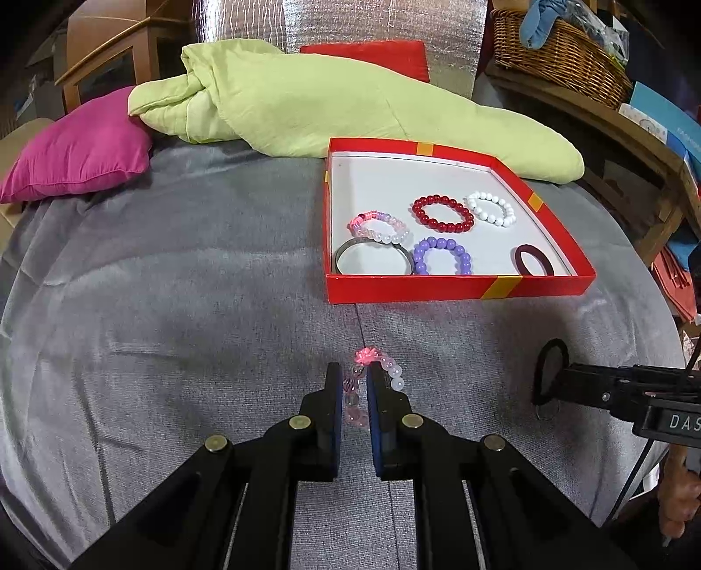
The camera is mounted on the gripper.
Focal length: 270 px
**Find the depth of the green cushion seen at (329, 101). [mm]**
303 millimeters.

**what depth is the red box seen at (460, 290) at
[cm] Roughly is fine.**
19 centimeters.

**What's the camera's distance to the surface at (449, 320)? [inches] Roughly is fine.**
7 inches.

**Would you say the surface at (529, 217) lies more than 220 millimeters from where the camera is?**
Yes.

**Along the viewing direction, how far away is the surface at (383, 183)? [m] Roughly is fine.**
0.30 meters.

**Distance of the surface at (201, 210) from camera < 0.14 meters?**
No.

